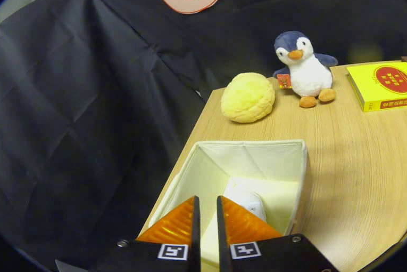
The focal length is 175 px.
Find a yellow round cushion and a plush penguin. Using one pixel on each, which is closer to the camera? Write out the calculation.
Yellow round cushion: pixel (247, 97), depth ≈ 45.2 cm
Plush penguin: pixel (304, 69), depth ≈ 38.2 cm
Compare the depths: 38.2 < 45.2
Answer: plush penguin
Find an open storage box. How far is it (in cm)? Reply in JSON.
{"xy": [279, 162], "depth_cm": 26.5}
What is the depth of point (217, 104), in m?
0.71
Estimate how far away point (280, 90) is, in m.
0.54
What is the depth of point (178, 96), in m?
1.00
